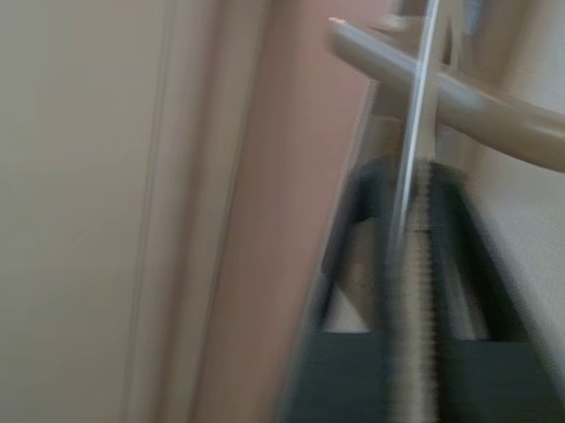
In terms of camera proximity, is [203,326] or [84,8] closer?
[84,8]

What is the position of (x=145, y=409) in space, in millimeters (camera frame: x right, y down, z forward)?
(-191, 282, 788)

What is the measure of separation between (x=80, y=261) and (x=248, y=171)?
22.5cm

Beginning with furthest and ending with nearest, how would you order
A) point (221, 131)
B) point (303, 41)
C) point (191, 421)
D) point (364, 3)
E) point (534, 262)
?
point (191, 421) → point (221, 131) → point (303, 41) → point (364, 3) → point (534, 262)

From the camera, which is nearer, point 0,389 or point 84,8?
point 84,8

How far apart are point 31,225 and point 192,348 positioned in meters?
0.278

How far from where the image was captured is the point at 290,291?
0.503 m

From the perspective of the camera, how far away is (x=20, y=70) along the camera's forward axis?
0.549 metres

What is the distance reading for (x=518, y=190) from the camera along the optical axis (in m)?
0.215

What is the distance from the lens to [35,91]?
56.2 cm

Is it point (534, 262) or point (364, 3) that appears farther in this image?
point (364, 3)

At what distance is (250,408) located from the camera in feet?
1.956

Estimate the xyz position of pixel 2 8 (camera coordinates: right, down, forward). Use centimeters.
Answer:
(-25.6, -18.8, 52.1)

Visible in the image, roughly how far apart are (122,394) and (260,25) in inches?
20.70

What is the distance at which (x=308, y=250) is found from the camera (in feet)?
1.542

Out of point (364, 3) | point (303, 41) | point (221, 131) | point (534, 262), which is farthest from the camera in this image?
point (221, 131)

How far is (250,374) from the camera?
0.595 metres

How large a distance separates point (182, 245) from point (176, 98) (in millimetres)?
191

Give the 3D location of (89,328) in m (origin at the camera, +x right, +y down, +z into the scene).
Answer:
(-0.237, 0.147, 0.700)

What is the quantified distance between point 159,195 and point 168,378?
283 millimetres

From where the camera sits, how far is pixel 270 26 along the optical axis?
1.892 ft

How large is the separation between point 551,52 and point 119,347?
2.169ft

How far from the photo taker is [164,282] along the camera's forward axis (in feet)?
2.332
